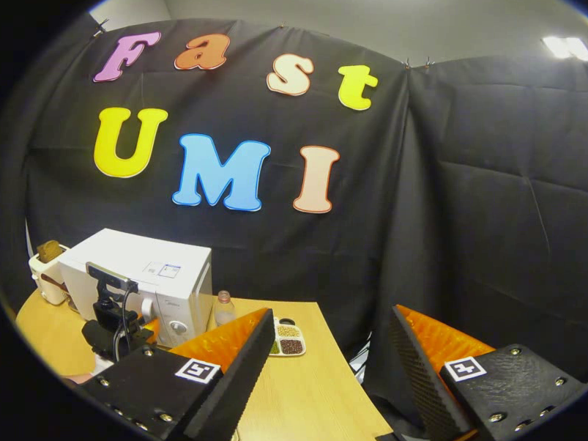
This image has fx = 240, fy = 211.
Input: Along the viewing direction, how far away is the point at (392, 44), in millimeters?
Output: 932 mm
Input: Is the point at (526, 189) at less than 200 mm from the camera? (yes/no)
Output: no
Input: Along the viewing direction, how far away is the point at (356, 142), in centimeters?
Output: 94.8 cm
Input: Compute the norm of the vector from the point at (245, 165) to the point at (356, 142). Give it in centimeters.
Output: 48.5 cm
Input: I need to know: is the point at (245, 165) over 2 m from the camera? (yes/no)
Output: no
